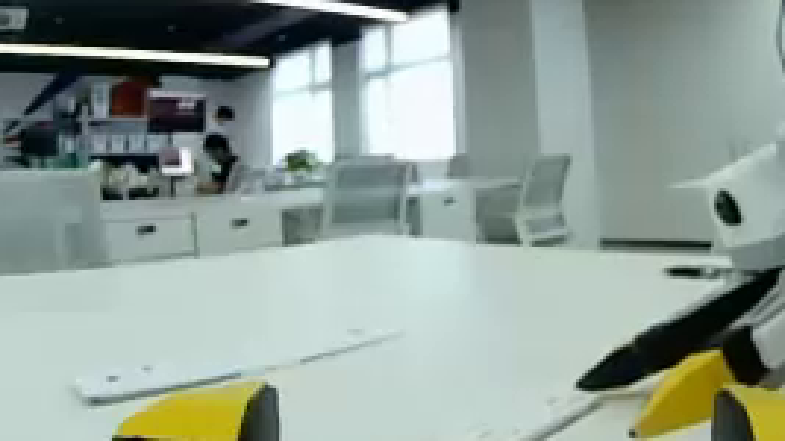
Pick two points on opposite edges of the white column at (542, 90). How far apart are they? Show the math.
True size ≈ 100.4 cm
Edges: (466, 96), (589, 87)
Apparent size = √((589 - 466)² + (96 - 87)²) = 123 px
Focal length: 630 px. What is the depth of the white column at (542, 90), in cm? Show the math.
Distance = focal length × true size / apparent size = 630 × 100.4 / 123 = 514.2 cm
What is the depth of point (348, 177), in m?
2.533
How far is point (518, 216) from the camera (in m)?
3.746
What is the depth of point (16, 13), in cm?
493.5
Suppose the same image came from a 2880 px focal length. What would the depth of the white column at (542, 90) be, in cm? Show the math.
Distance = focal length × true size / apparent size = 2880 × 100.4 / 123 = 2350.8 cm
